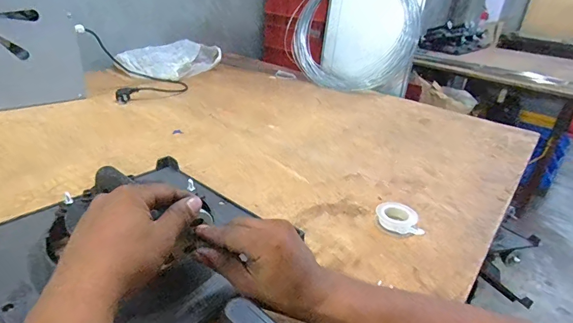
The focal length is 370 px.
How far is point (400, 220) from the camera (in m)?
0.548
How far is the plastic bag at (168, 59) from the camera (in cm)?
129.8
